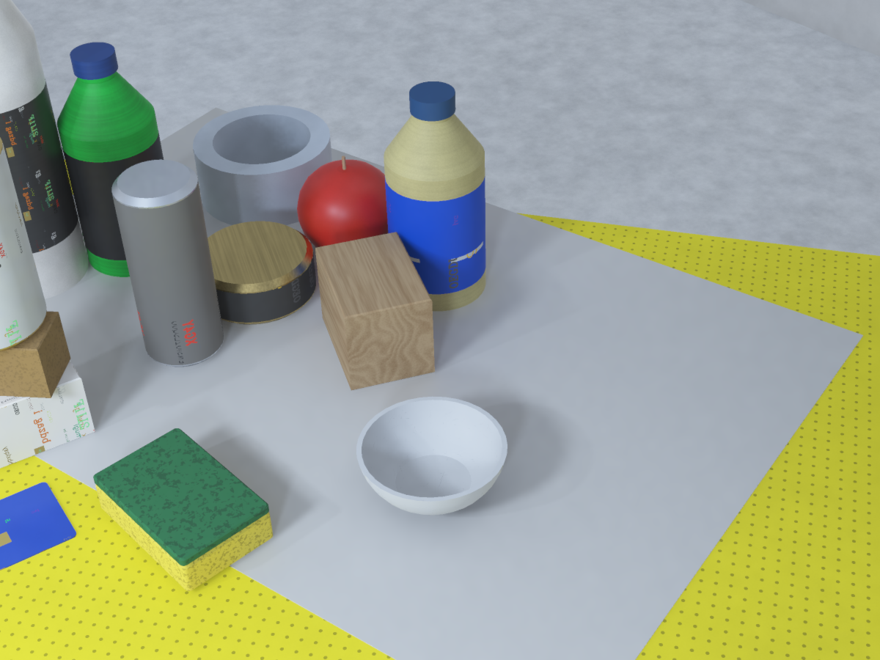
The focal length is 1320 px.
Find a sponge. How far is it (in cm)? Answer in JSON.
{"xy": [183, 507], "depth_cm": 74.3}
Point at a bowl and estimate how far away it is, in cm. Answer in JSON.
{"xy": [432, 454], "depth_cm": 80.5}
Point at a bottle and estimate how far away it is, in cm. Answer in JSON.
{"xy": [438, 197], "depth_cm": 86.5}
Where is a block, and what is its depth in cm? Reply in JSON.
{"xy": [375, 310], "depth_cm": 82.6}
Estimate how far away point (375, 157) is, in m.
2.87
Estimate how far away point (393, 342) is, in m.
0.84
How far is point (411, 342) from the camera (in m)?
0.85
